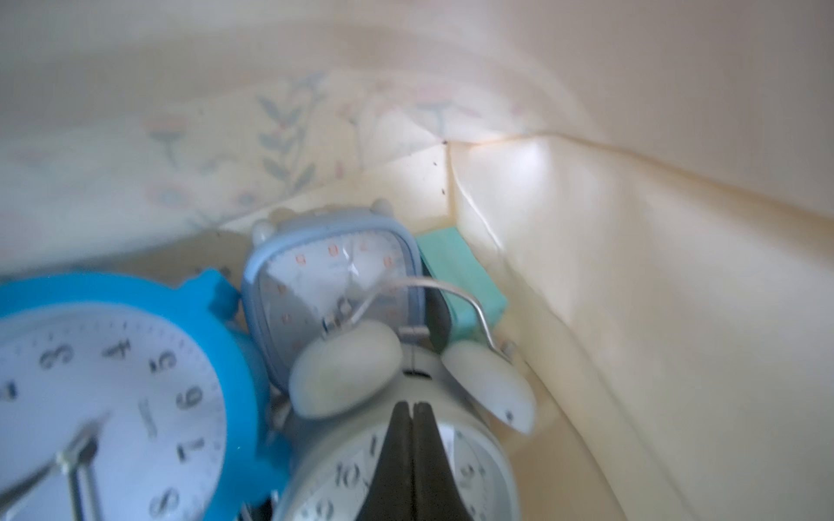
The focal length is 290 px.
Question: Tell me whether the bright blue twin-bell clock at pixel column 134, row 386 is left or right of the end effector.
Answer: Left, judging by the image.

